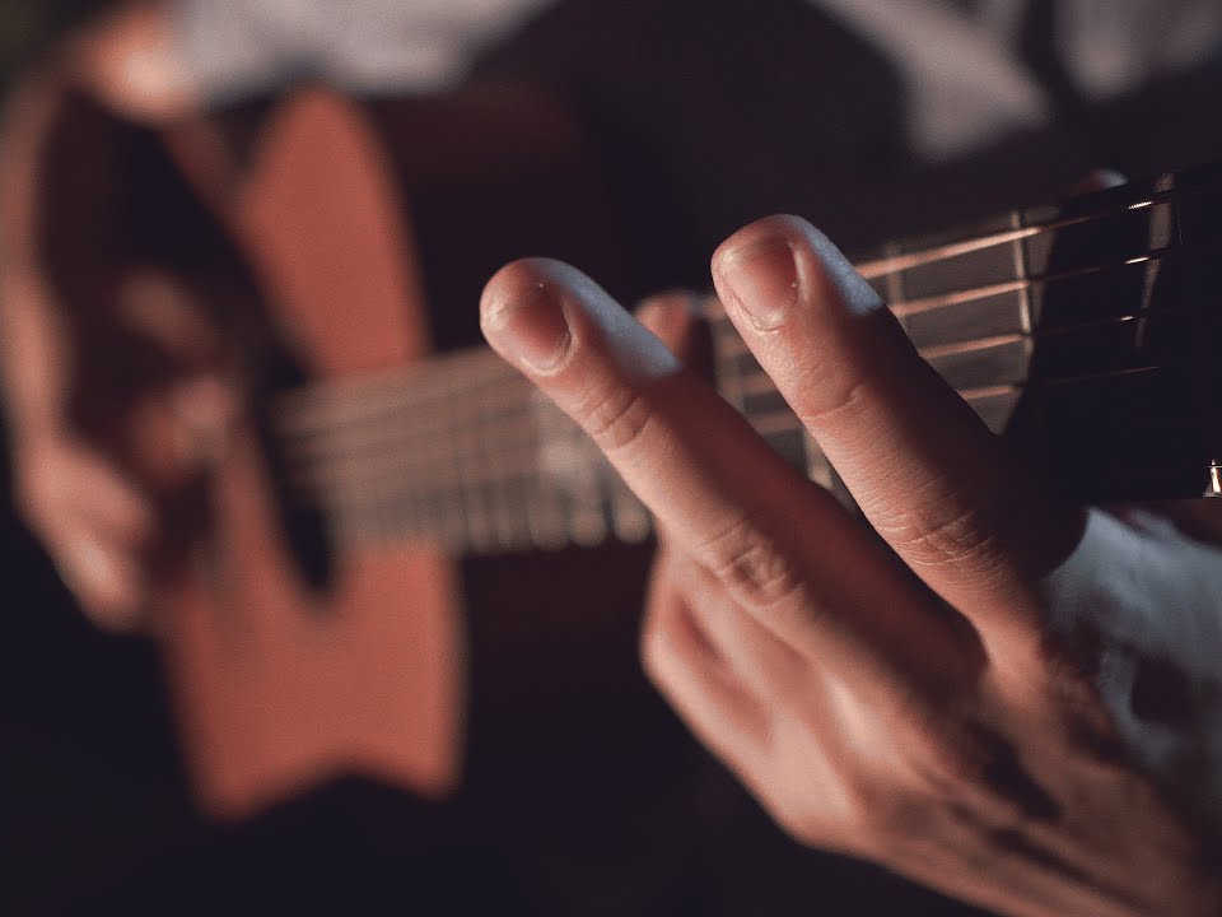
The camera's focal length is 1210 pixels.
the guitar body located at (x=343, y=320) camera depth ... 48.9 centimeters
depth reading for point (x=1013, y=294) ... 22.6 centimeters
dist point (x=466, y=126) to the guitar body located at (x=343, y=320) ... 9.6 centimeters
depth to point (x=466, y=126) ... 45.3 centimeters
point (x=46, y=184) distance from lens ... 70.3 centimeters
